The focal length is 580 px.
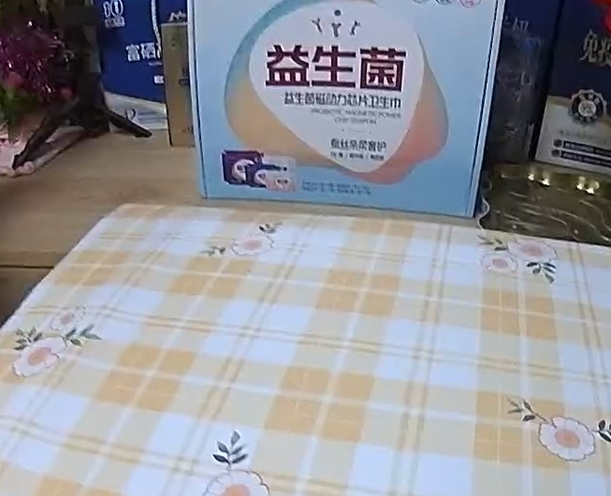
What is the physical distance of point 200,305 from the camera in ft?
1.227

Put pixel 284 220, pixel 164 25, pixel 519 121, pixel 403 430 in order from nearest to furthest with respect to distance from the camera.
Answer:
pixel 403 430
pixel 284 220
pixel 519 121
pixel 164 25

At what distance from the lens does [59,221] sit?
0.585m

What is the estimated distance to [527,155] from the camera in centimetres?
64.1

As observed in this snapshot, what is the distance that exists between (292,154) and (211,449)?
332 mm

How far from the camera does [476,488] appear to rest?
0.236m

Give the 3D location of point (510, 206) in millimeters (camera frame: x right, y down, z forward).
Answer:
(198, -46, 545)

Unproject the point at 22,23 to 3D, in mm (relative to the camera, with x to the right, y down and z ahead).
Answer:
(-412, -339, 712)

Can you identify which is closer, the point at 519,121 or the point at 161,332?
the point at 161,332

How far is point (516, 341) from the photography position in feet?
1.073

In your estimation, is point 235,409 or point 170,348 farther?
point 170,348

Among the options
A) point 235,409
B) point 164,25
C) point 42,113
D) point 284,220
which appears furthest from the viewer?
point 42,113

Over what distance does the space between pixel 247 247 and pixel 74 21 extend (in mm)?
515

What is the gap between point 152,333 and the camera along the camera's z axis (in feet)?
1.157

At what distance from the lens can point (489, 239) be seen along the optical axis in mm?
437

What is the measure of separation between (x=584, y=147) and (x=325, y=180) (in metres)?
0.325

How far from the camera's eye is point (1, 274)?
22.17 inches

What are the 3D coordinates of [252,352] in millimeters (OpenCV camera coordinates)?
(-31, 59, 330)

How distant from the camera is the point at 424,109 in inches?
19.29

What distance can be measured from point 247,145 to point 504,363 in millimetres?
336

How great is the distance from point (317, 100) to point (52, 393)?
32.8 centimetres

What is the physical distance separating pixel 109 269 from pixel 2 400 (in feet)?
0.454

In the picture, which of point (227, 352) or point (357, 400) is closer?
point (357, 400)
